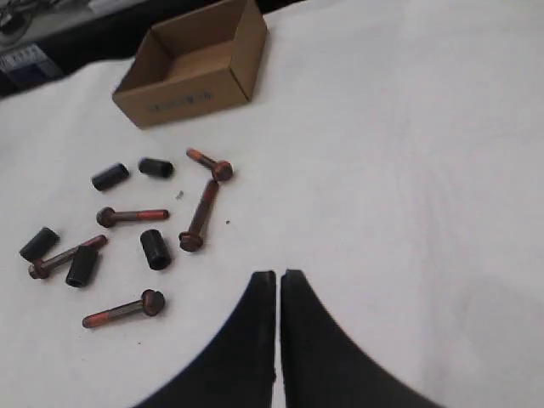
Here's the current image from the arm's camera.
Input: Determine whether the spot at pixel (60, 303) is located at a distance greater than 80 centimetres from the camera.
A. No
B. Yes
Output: A. No
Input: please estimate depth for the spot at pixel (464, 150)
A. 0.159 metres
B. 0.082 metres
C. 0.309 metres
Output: C. 0.309 metres
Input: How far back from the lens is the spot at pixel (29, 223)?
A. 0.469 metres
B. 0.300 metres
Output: A. 0.469 metres
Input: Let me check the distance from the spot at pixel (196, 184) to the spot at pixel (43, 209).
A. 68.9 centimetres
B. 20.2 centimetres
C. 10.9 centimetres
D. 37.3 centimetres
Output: B. 20.2 centimetres
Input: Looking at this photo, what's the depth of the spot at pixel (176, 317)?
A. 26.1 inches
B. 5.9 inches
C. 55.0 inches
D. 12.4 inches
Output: D. 12.4 inches
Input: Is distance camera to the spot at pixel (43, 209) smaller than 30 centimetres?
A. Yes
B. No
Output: B. No
